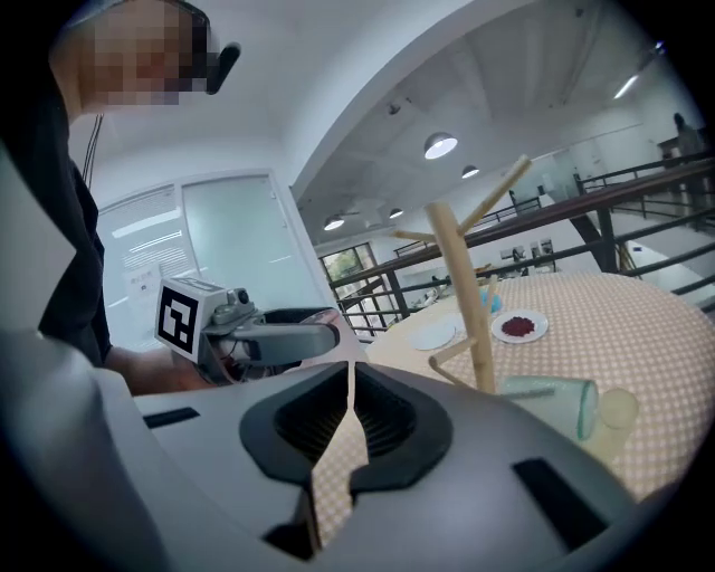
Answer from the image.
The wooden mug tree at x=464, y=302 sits 12.9 cm from the camera.
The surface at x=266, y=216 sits 150.2 cm from the camera.
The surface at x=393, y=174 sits 476.6 cm from the camera.
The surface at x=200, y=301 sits 11.8 cm from the camera.
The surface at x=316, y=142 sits 121.3 cm from the camera.
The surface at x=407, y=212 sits 668.6 cm from the camera.
